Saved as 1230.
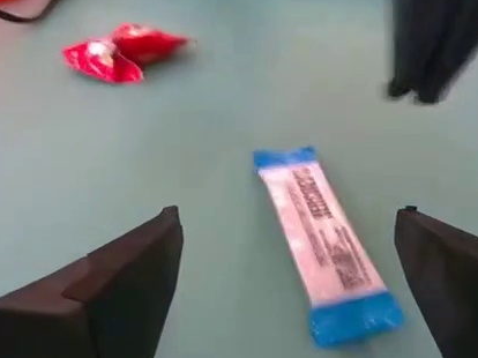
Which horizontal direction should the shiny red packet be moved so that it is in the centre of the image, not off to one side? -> Right
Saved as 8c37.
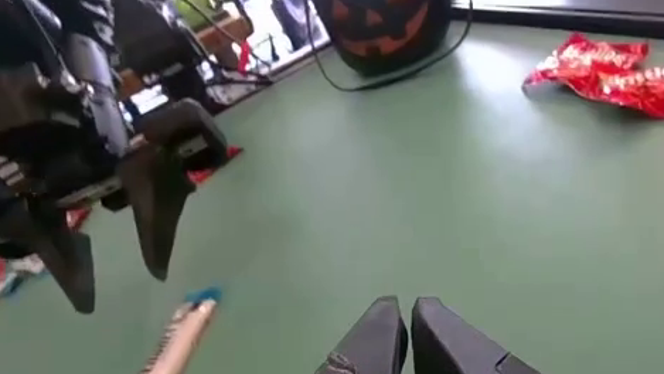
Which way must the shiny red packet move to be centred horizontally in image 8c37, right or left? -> Left
